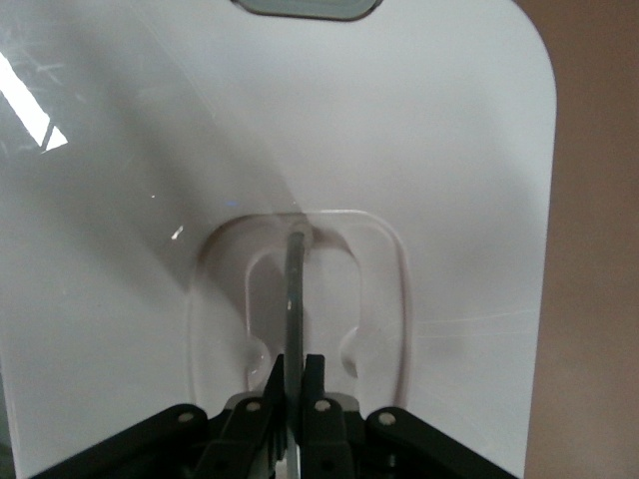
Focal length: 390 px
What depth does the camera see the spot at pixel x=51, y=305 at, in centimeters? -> 14.8 centimeters
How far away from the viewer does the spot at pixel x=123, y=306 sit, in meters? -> 0.153 meters
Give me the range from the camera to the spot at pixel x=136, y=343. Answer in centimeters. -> 15.5 centimeters
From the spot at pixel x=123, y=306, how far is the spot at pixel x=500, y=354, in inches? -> 6.5 inches
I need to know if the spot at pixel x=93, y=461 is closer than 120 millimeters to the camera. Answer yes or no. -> yes
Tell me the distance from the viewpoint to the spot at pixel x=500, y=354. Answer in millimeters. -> 179 millimeters
